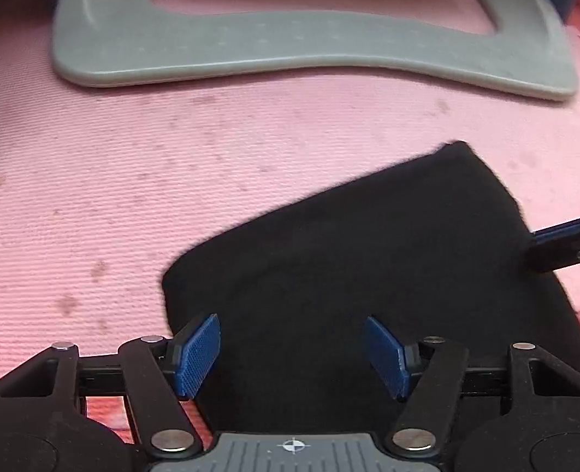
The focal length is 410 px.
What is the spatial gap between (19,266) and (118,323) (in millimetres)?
91

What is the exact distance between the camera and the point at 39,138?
292mm

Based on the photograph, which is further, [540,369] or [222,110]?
[222,110]

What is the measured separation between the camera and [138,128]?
305 mm

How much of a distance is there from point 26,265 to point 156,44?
0.736 ft

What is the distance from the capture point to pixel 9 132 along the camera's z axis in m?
0.292

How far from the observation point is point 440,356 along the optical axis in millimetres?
92

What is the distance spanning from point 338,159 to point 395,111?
0.273 feet

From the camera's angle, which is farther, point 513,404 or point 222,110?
point 222,110

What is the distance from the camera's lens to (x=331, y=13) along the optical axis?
1.259 feet

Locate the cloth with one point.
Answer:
(355,260)

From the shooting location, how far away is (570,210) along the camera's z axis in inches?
12.46

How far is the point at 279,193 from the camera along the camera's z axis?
11.37 inches

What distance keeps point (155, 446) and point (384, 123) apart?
0.320 metres

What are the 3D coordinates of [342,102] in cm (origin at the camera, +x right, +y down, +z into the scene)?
(4.5, -11.6, 33.8)

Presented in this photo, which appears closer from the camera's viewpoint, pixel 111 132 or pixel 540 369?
pixel 540 369

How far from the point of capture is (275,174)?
29.6 cm

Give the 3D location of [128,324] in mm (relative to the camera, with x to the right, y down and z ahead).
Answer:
(-100, 55, 236)

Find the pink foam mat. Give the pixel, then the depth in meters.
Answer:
(81,184), 0.277 meters
